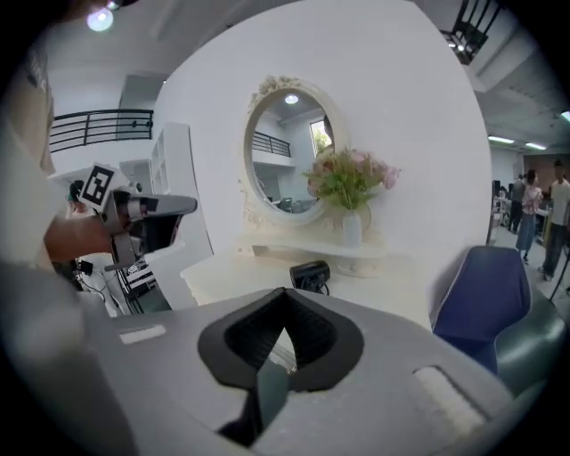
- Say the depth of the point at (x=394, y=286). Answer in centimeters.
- 32.2 cm
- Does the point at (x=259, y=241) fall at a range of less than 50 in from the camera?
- yes
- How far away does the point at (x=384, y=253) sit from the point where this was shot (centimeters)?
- 36.1 cm
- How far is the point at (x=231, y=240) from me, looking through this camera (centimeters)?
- 95.7 cm
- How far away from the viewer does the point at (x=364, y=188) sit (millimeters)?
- 348 mm
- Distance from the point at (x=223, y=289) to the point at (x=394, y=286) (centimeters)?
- 57.9 cm
